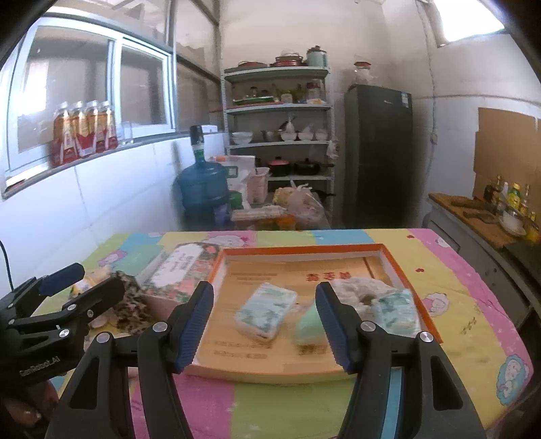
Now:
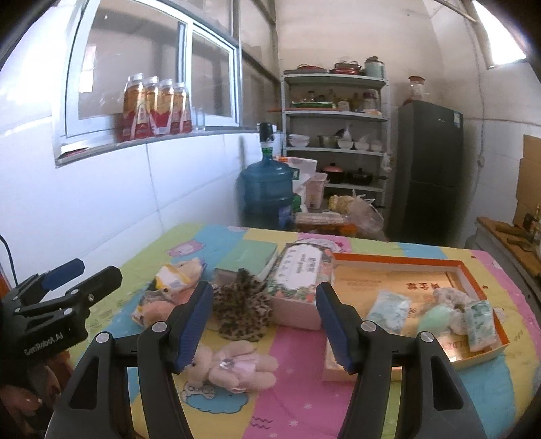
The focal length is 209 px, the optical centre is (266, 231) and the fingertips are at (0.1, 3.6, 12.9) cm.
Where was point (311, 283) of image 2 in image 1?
[178, 280]
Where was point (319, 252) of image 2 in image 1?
[200, 250]
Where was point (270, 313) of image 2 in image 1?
[145, 309]
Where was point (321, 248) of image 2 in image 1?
[204, 246]
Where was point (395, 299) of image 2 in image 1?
[274, 294]
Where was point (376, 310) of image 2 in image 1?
[247, 307]
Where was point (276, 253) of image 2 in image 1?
[163, 254]
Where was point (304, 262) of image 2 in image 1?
[181, 261]
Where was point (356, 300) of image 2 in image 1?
[241, 295]
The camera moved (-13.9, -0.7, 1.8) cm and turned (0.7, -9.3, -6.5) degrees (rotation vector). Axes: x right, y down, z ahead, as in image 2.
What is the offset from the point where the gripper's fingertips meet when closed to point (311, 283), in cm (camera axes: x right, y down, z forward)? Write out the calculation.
In image 1: (178, 280)
Lens distortion: too large to triangulate
Estimated depth ~ 25.4 cm
Right of the camera ~ 5.8 cm
Down from the camera ~ 6.6 cm
From the fingertips = (right, down, depth) - fingertips = (5.8, 6.6, 25.4) - (0.1, 3.6, 12.9) = (5.7, 3.0, 12.5) cm
Between the fingers? no
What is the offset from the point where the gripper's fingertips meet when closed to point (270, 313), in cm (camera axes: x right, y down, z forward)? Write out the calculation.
In image 1: (145, 309)
Lens distortion: too large to triangulate
Estimated depth ~ 24.3 cm
Right of the camera ~ 0.5 cm
Down from the camera ~ 10.1 cm
From the fingertips = (right, down, depth) - fingertips = (0.5, 10.1, 24.3) - (0.1, 3.6, 12.9) = (0.4, 6.5, 11.4) cm
Between the fingers? no
